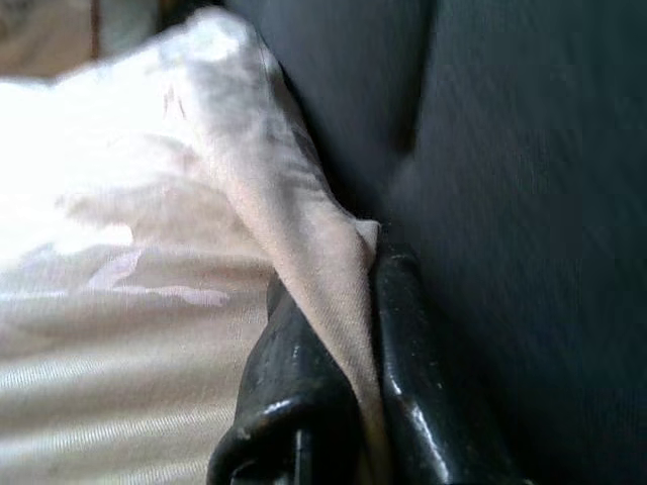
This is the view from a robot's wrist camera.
Operator: Does the spot at 449,29 or the spot at 555,104 sit farther from the camera? Use a full sentence.
Robot: Of the pair the spot at 449,29 and the spot at 555,104, the one farther out is the spot at 449,29.
Operator: Camera-to-spot at 505,168 range? Use a full sentence.
Robot: Along the camera's viewing axis, the spot at 505,168 is 130 millimeters out.
Operator: I'd like the distance from the camera to the spot at 439,36. Use a full sentence.
Robot: Measured from the camera, the spot at 439,36 is 147 millimeters away.
